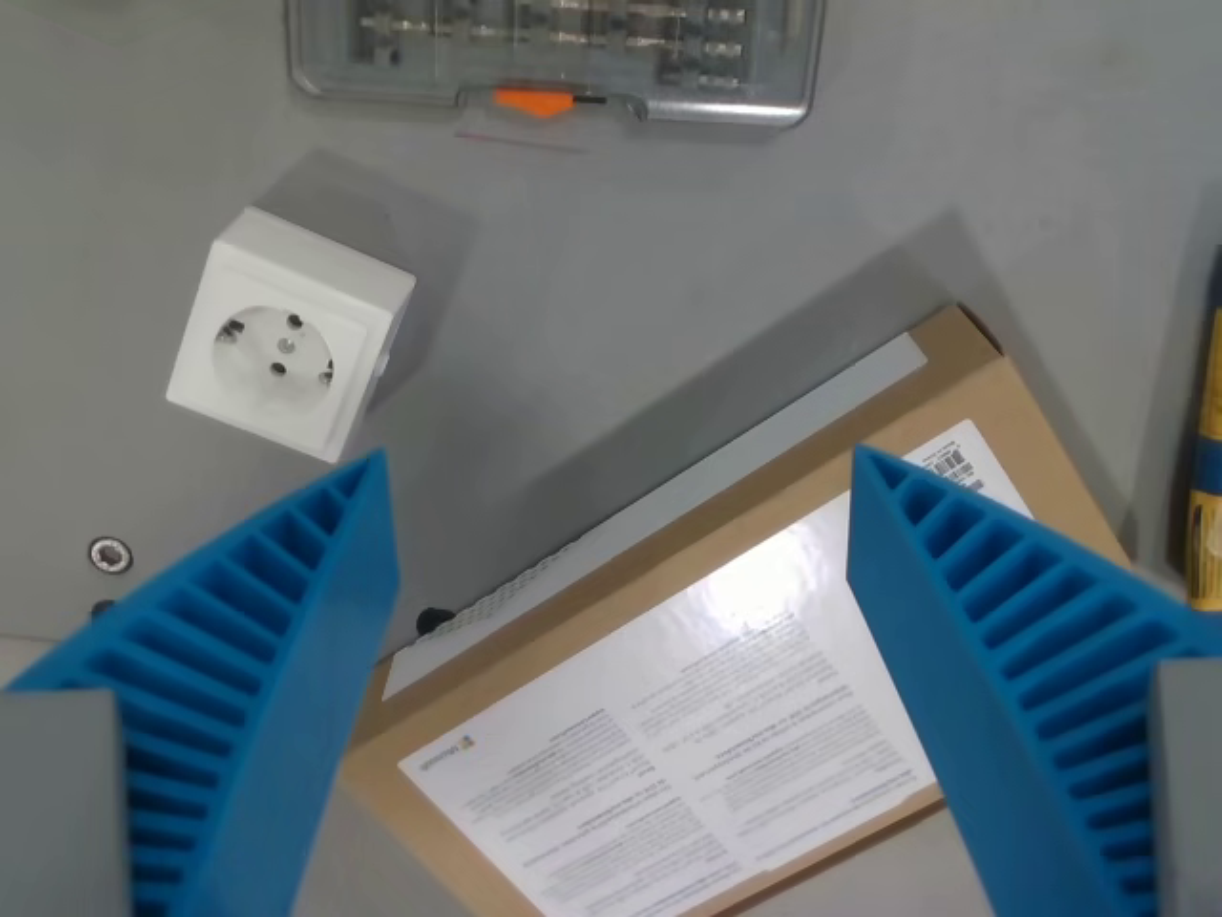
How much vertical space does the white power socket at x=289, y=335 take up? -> 5.0 centimeters
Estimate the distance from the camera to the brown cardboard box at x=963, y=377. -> 38.3 centimeters
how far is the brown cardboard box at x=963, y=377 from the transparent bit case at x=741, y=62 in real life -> 12.6 centimeters
